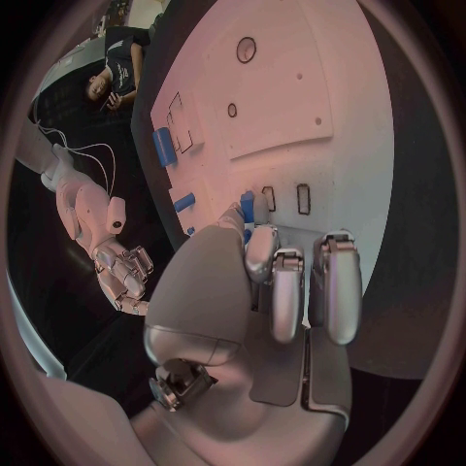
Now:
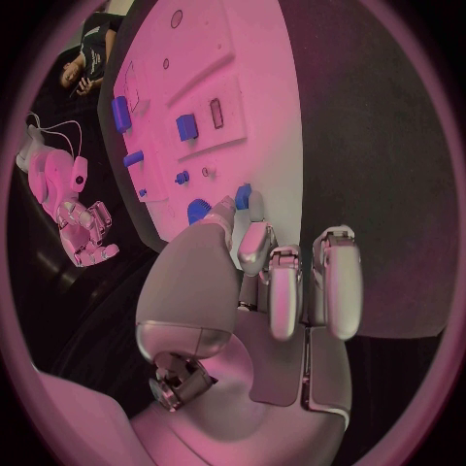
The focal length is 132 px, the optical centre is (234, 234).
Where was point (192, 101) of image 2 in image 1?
[269, 167]
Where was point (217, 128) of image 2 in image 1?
[301, 210]
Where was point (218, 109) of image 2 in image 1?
[306, 191]
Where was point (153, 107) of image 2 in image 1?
[209, 152]
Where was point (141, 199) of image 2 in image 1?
[186, 233]
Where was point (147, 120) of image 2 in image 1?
[199, 163]
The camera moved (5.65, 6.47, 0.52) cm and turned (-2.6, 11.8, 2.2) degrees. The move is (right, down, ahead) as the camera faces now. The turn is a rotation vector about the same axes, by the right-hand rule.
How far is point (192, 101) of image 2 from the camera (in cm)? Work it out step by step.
Match in image 1: (269, 167)
Lens distortion: too large to triangulate
Estimated depth ≈ 12.0 cm
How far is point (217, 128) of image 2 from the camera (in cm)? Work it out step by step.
Match in image 1: (301, 210)
Lens distortion: too large to triangulate
Estimated depth ≈ 12.3 cm
